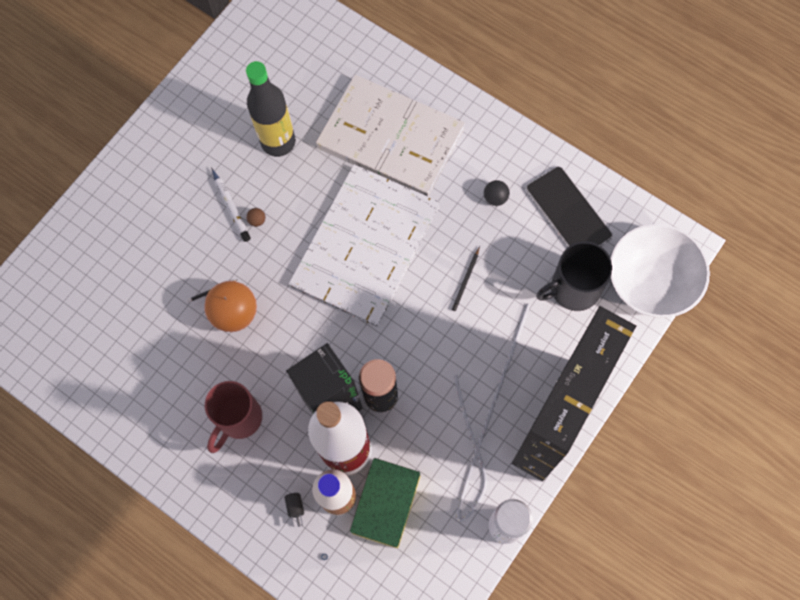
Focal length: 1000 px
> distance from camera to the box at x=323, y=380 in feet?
4.5
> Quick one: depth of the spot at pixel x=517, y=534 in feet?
4.4
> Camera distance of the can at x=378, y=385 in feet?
4.7
